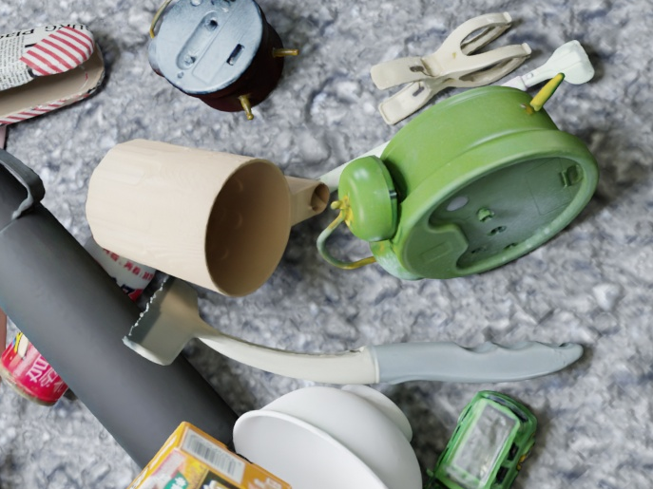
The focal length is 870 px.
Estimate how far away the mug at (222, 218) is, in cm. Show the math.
Edge pixels: (94, 169), (287, 244)
Physical size across the line of sight ≈ 13.3 cm
Size in the image = √((287 − 94)² + (244 − 169)²) = 207 px
Distance from the camera = focal length × physical size ÷ size in the image = 870 × 13.3 ÷ 207 = 55.9 cm
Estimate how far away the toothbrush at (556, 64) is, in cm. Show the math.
Edge pixels: (326, 187), (588, 55)
Physical size across the line of sight ≈ 18.7 cm
Size in the image = √((588 − 326)² + (187 − 55)²) = 293 px
Distance from the camera = focal length × physical size ÷ size in the image = 870 × 18.7 ÷ 293 = 55.5 cm
